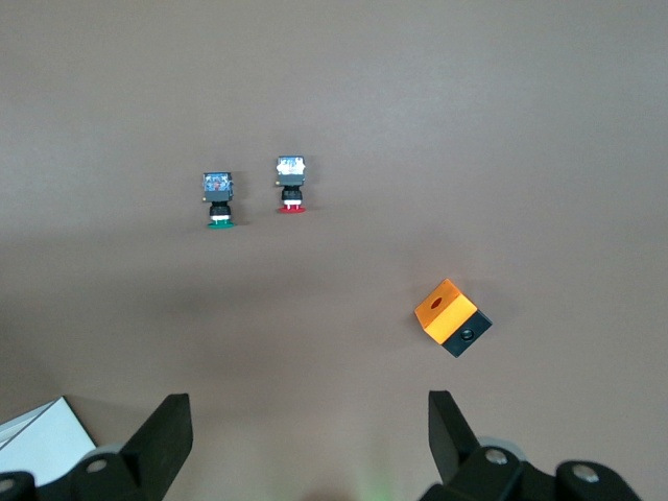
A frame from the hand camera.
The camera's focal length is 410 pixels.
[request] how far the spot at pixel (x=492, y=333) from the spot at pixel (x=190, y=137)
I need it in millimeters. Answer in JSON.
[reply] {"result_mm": 544}
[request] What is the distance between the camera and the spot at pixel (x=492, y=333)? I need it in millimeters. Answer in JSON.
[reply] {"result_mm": 639}
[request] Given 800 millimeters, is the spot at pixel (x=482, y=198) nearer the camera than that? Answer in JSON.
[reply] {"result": true}
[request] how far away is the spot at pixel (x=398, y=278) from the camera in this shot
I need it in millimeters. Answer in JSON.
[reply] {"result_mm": 617}
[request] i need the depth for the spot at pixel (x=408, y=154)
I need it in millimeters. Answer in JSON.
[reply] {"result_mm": 574}
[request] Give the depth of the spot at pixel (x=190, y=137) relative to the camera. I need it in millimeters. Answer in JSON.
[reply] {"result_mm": 569}
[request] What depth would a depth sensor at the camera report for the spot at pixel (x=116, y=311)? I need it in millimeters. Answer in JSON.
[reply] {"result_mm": 631}
